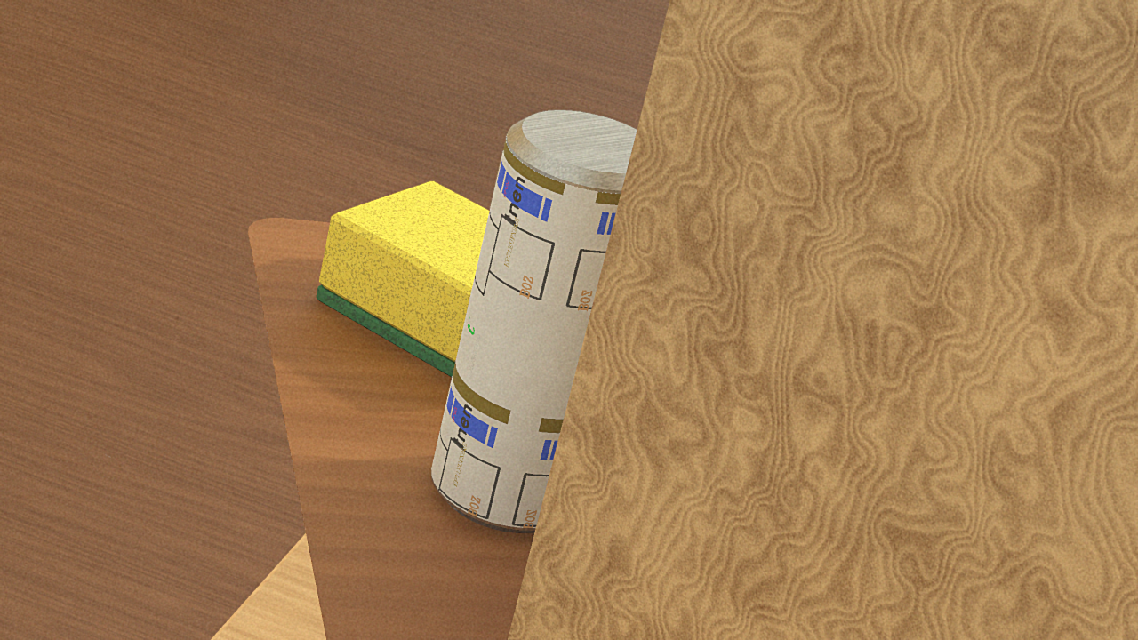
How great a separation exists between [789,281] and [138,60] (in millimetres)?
2461

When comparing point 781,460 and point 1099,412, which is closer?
point 1099,412

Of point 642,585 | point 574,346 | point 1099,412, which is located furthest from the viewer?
point 574,346

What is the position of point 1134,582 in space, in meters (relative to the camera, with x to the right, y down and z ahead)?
(0.119, 0.055, 0.479)

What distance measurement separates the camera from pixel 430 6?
3305mm

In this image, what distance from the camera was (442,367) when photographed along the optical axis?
2.746ft

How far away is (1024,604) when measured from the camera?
501 millimetres

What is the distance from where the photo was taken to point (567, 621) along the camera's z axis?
2.023 ft

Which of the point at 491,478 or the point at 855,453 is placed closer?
the point at 855,453

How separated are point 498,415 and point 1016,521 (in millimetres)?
262

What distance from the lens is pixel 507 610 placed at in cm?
71.4

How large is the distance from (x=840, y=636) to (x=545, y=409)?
0.203 meters

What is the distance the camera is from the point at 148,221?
251.3 centimetres

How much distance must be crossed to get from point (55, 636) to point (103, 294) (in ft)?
1.926

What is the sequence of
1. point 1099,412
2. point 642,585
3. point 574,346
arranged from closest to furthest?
point 1099,412 < point 642,585 < point 574,346

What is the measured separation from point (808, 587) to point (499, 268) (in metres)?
0.201

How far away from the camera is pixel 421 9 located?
10.786 feet

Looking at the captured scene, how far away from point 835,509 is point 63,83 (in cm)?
237.6

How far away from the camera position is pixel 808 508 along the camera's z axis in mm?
544

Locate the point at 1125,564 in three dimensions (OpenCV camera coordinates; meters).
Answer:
(0.118, 0.052, 0.479)

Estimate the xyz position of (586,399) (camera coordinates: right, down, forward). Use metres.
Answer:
(0.005, 0.021, 0.596)

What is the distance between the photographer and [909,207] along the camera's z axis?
0.506 meters

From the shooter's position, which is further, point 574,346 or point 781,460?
point 574,346
